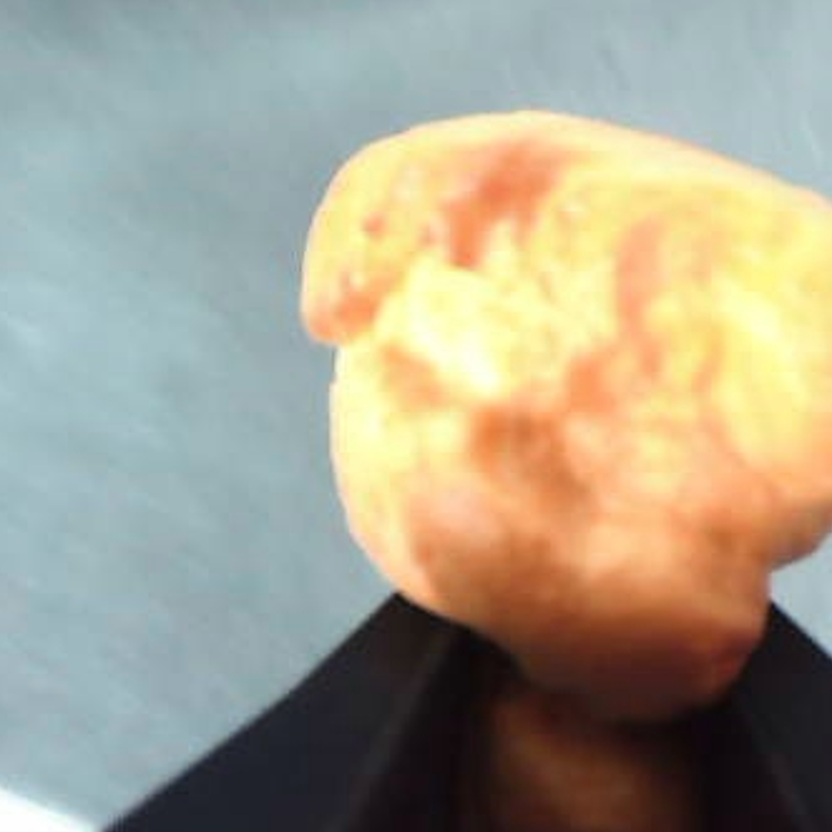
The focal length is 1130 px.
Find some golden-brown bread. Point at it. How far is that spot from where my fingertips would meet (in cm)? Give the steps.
Where the fingertips would meet: pixel (579, 560), depth: about 12.3 cm
Golden-brown bread: pixel (632, 355), depth: about 8.1 cm
Forward = object depth - fingertip depth = 8.1 - 12.3 = -4.2 cm
Right of the fingertips: about 0.3 cm
Down from the fingertips: about -2.5 cm
Distance = sqrt(forward^2 + right^2 + down^2) = sqrt((-4.2)^2 + 0.3^2 + (-2.5)^2) = 4.9 cm
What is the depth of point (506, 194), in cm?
8.6
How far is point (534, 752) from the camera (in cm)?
8.8
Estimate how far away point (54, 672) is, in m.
0.36
